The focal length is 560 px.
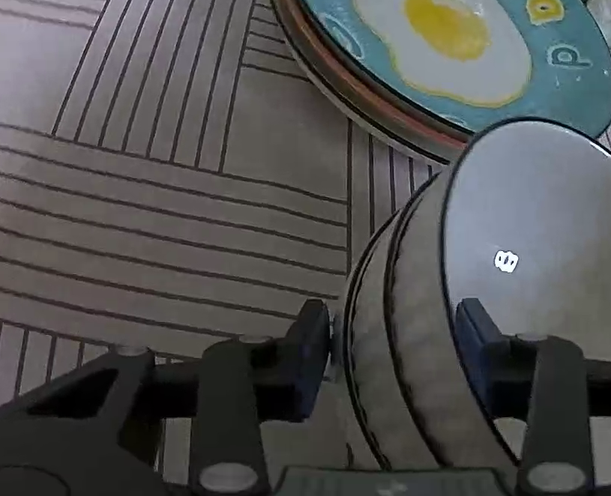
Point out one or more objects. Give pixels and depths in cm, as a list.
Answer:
- striped cloth [44, 97]: 21.1 cm
- teal fried-egg plate [448, 16]: 28.4 cm
- stacked ribbed bowls [426, 345]: 10.5 cm

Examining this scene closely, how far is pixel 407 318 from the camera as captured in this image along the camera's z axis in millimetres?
110

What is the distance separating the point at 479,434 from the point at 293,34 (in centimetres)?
18.2

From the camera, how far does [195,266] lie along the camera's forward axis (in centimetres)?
20.5

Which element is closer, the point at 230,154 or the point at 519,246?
the point at 519,246

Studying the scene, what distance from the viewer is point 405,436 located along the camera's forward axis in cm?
10.7

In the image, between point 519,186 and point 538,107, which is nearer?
point 519,186

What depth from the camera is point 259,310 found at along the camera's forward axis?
8.09 inches

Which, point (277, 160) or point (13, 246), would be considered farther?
point (277, 160)

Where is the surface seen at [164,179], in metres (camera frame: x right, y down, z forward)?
(-0.056, -0.026, 0.215)

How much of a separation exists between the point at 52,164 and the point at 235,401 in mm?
157

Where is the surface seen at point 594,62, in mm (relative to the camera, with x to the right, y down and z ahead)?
(168, -108, 286)

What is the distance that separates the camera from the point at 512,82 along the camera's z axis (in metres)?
0.276

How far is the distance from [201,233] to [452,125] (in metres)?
0.105

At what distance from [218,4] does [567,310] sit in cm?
21.5

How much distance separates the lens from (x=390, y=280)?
0.392 feet

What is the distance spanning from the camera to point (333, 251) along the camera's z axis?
0.745 ft

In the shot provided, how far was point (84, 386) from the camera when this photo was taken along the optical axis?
86mm
